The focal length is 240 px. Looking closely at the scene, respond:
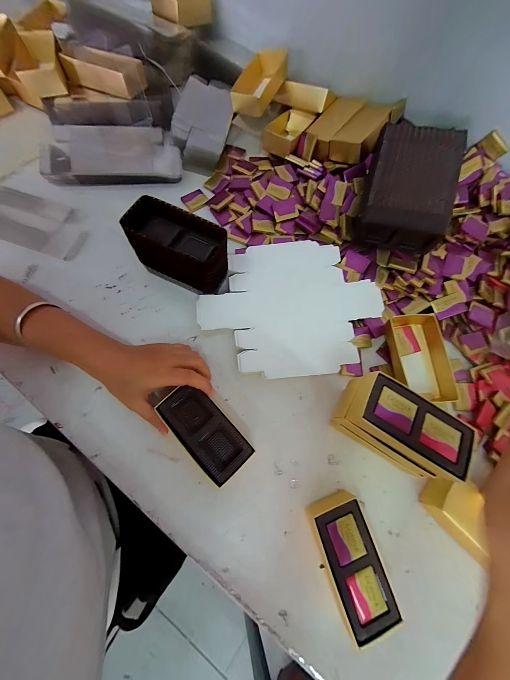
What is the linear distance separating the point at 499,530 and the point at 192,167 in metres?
0.566

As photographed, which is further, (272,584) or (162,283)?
(162,283)

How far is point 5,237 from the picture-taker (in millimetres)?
345

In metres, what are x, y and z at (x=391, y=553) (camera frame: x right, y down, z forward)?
(0.159, 0.249, 0.274)

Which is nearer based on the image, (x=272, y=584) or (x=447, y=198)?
(x=272, y=584)

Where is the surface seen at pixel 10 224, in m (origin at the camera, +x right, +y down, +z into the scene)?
(-0.372, -0.175, 0.358)

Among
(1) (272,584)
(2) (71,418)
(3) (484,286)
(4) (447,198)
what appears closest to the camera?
(1) (272,584)

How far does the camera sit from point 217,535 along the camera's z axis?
0.864ft

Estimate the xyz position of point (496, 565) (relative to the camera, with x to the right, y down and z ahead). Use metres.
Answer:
(0.135, 0.126, 0.132)

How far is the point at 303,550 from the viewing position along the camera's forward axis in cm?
26.8

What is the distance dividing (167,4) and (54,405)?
689mm

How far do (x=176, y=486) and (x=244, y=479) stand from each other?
79 millimetres

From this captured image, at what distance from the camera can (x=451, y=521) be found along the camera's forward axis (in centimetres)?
26.3

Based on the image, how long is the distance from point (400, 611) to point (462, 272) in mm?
430

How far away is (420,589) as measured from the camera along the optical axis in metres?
0.268

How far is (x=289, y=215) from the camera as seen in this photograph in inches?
15.26

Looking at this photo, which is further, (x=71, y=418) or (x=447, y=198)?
(x=447, y=198)

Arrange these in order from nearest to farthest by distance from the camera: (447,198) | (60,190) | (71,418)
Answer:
1. (71,418)
2. (447,198)
3. (60,190)

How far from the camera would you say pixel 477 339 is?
35.9 cm

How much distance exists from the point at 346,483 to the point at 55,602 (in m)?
0.286

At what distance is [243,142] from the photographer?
1.487 feet

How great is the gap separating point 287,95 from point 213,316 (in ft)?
1.513

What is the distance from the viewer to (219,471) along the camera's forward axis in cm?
25.6
